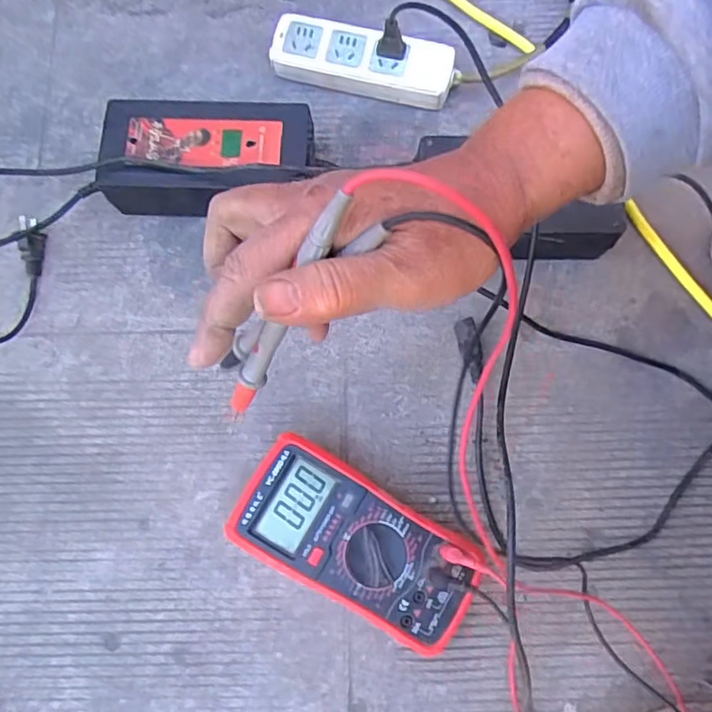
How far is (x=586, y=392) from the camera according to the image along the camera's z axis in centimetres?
49.8

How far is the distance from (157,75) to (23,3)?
169 millimetres

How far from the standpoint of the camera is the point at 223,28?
59.2 centimetres

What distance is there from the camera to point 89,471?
491mm

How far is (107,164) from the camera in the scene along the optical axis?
1.608ft

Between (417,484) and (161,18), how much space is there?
519mm

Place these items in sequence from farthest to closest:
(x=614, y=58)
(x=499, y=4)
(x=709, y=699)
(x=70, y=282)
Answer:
(x=499, y=4) > (x=70, y=282) > (x=709, y=699) > (x=614, y=58)

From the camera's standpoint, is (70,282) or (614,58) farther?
(70,282)

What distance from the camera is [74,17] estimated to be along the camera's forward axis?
597 millimetres

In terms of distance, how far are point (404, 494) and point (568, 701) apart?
0.193m

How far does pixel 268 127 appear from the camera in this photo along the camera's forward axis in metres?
0.501

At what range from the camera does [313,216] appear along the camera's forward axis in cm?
22.3

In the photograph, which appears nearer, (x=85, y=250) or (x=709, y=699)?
(x=709, y=699)

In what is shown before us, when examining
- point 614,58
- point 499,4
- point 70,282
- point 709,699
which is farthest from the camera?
point 499,4

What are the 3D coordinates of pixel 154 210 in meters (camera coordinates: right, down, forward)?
(-0.182, -0.131, 0.532)

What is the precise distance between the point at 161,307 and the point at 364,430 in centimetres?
21.0

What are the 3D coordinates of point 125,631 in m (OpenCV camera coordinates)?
(-0.180, 0.215, 0.461)

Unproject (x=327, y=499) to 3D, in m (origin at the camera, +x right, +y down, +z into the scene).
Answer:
(-0.021, 0.106, 0.437)

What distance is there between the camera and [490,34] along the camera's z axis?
580 mm

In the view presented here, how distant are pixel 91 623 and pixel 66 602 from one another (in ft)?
0.085

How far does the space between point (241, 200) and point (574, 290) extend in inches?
14.18

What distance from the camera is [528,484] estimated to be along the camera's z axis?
48.2 centimetres

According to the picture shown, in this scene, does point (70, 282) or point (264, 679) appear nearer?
point (264, 679)
